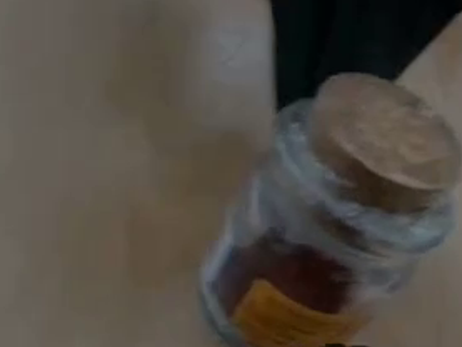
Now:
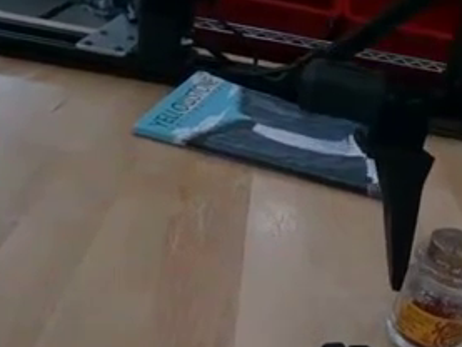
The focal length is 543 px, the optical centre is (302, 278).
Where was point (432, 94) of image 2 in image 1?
moved
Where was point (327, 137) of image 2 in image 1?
out of view
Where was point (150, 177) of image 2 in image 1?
out of view
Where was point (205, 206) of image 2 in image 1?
out of view
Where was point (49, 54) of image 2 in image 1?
out of view
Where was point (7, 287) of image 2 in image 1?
out of view
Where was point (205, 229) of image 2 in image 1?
out of view
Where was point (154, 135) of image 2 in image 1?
out of view
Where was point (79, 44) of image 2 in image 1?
out of view
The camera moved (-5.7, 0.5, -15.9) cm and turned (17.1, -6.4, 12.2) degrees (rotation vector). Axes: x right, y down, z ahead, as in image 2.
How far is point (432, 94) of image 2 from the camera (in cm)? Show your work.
Match in image 1: it moved, so can't triangulate
Depth by eye ~ 22.4 cm
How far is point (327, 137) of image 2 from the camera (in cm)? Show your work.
Match in image 1: out of view, so can't triangulate
Depth by eye ~ 49.0 cm
